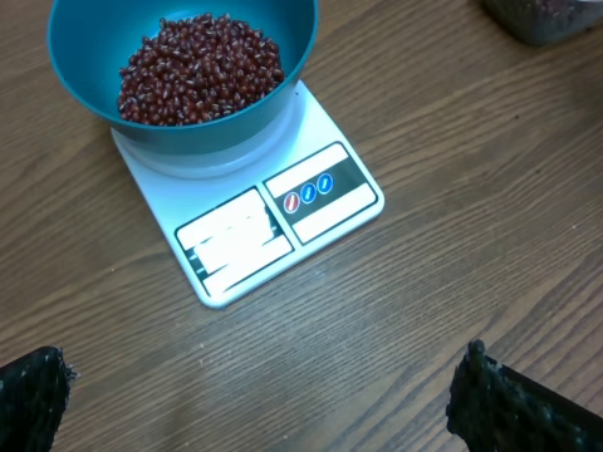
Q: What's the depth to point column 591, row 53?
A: The distance between the camera and point column 591, row 53 comes out to 37.9 cm.
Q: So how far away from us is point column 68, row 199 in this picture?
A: Point column 68, row 199 lies at roughly 30.8 cm from the camera.
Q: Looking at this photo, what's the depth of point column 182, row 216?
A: The estimated depth of point column 182, row 216 from the camera is 28.6 cm.
